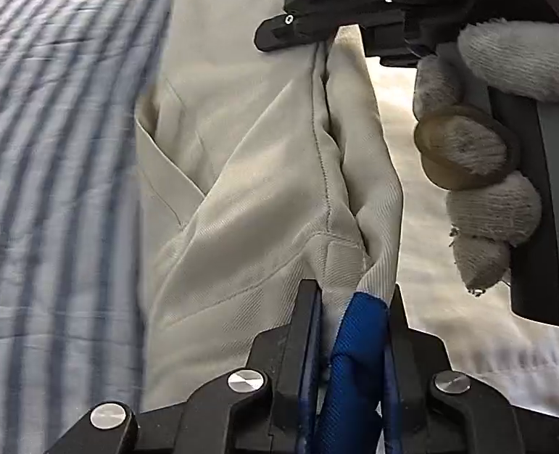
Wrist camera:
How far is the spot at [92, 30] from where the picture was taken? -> Close to 33.1 cm.
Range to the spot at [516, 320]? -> Its depth is about 22.7 cm.
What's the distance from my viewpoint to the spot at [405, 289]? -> Looks like 22.3 cm.
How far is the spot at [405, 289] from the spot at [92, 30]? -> The distance is about 31.9 cm.
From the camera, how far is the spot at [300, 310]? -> 10.6 cm from the camera.
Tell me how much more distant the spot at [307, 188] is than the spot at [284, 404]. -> It's 6.1 cm farther away.
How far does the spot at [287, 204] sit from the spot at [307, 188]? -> It's about 0.8 cm.
